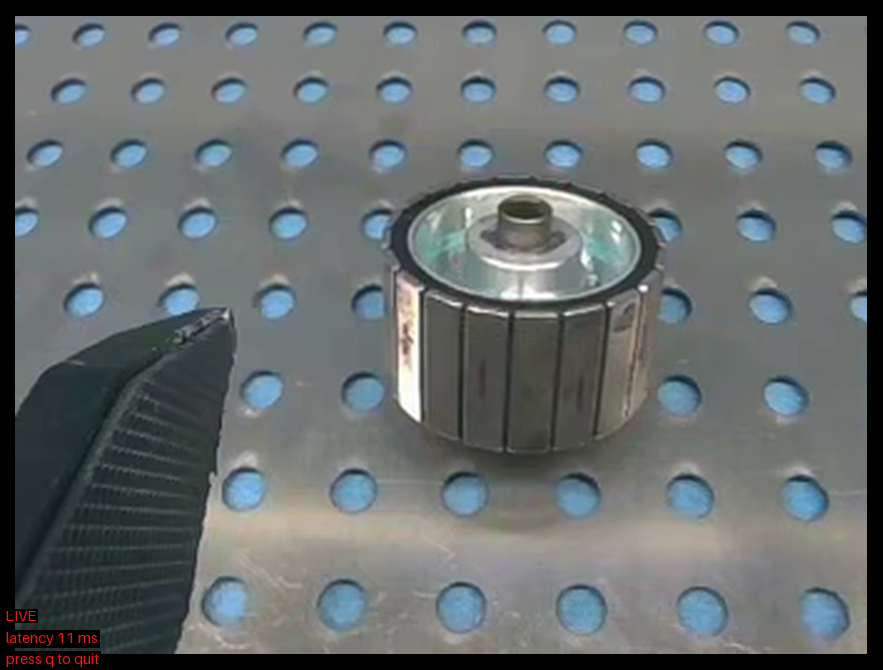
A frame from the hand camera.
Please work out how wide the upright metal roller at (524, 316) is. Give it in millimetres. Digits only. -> 36
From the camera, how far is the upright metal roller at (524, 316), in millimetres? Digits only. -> 128
